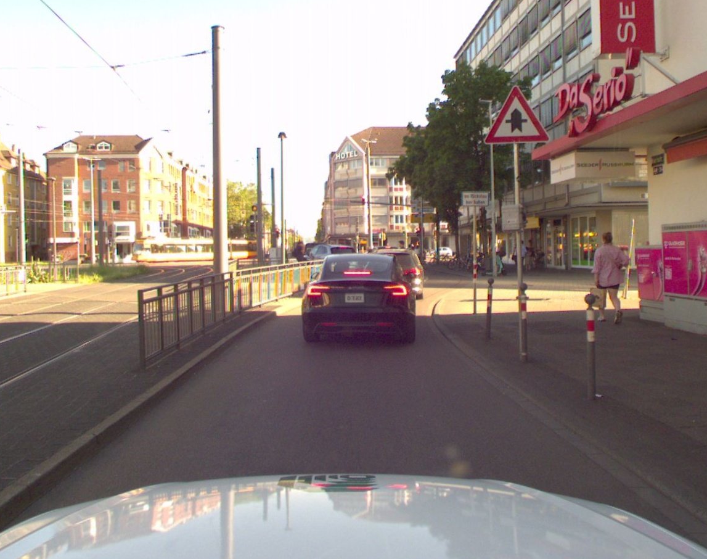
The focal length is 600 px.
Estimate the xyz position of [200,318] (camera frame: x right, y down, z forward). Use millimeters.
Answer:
(-2542, 625, 9710)

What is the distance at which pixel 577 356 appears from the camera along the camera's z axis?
8.11 metres

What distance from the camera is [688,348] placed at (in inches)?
332

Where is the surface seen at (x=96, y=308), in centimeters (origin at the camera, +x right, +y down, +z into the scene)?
(-657, 71, 1485)

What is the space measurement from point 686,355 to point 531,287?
13.4 metres

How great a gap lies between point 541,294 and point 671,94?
10528mm

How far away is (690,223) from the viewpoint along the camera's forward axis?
9.78m

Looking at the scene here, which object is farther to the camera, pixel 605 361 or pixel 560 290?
pixel 560 290

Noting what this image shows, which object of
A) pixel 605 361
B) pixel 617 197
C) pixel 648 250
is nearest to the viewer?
pixel 605 361

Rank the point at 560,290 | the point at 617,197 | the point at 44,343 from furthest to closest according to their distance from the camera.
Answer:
the point at 617,197
the point at 560,290
the point at 44,343

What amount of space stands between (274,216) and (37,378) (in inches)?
1219

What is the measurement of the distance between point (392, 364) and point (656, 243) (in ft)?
21.7

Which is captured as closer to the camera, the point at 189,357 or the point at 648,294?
the point at 189,357

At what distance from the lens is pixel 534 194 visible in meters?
38.4

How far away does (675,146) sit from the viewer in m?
10.3

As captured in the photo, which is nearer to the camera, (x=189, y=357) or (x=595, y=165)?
(x=189, y=357)

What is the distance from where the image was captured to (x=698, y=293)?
9.71 metres

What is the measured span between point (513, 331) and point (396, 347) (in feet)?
7.95

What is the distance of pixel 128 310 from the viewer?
13928 mm

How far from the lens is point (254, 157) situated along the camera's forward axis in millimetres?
29519

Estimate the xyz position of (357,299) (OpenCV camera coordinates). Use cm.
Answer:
(3, 29, 917)

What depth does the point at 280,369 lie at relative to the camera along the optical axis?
7.63 m

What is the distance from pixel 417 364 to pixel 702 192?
19.9 ft
